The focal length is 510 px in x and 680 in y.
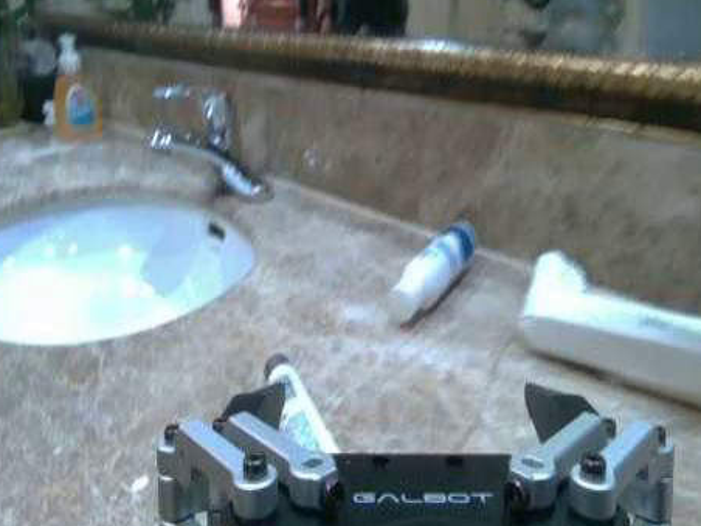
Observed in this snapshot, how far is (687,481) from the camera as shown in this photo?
0.312 metres

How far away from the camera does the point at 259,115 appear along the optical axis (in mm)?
839

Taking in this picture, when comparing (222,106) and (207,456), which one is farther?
(222,106)

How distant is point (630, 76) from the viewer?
44.4cm

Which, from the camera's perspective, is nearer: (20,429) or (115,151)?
(20,429)

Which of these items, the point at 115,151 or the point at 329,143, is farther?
the point at 115,151

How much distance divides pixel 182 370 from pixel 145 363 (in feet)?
0.114

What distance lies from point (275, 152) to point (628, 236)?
1.775 ft

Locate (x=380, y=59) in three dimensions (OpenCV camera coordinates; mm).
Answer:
(39, -196, 637)

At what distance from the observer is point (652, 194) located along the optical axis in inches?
17.98

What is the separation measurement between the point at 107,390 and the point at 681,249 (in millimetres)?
504

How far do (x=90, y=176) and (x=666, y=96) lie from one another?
867 mm

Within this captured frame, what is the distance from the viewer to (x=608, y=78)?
0.456 m

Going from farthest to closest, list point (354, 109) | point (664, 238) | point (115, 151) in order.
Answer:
point (115, 151), point (354, 109), point (664, 238)

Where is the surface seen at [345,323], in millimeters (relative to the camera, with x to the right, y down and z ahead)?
(-4, 42, 478)

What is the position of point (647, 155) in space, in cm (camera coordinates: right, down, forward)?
(28.0, -7.6, 45.4)

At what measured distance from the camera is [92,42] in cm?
120.4

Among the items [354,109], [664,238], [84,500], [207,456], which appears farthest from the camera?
[354,109]

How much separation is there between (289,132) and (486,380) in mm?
499

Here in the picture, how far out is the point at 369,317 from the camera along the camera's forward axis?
0.484 metres

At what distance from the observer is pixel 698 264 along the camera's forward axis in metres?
0.441

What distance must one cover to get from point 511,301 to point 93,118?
100.7 centimetres

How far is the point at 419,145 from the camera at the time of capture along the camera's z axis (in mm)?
631
